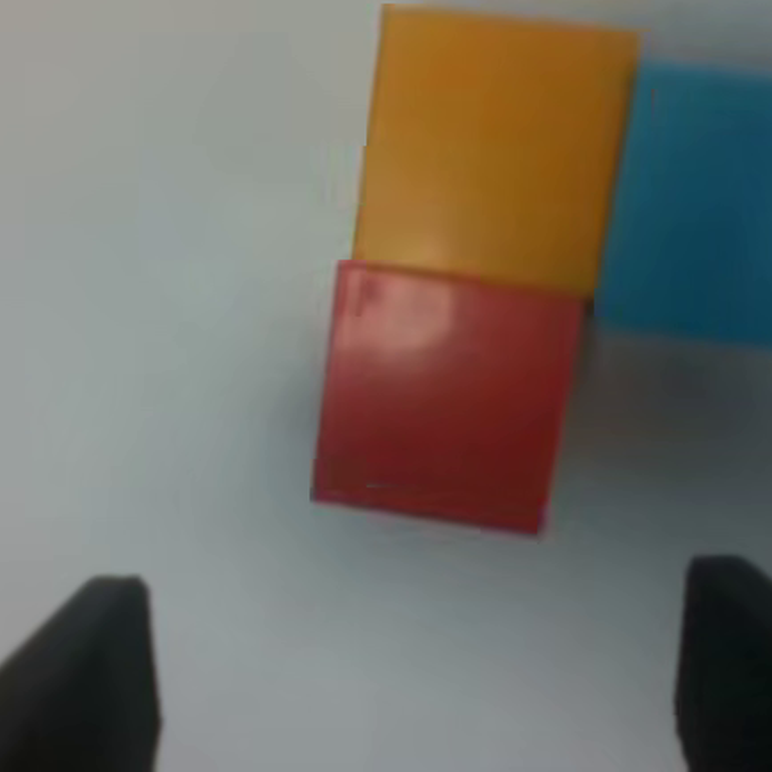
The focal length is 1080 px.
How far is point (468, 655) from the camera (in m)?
0.23
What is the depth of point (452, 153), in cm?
17.2
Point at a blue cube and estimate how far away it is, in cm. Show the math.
Pixel: (755, 180)
Endpoints: (733, 343), (768, 75)
Size in pixels = sqrt((768 - 733)^2 + (343 - 75)^2) = 270 px
Actual size ≈ 4.1 cm
Depth = focal length * actual size / size in pixels = 1080 * 4.1 / 270 = 16.4 cm
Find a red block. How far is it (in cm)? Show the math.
Pixel: (447, 367)
Endpoints: (325, 379), (561, 415)
Size in pixels = sqrt((561 - 325)^2 + (415 - 379)^2) = 239 px
Actual size ≈ 3.8 cm
Depth = focal length * actual size / size in pixels = 1080 * 3.8 / 239 = 17.2 cm
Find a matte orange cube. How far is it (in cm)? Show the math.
Pixel: (498, 114)
Endpoints: (477, 276), (512, 18)
Size in pixels = sqrt((512 - 477)^2 + (276 - 18)^2) = 260 px
Actual size ≈ 4.0 cm
Depth = focal length * actual size / size in pixels = 1080 * 4.0 / 260 = 16.6 cm
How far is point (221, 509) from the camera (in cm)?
23.6
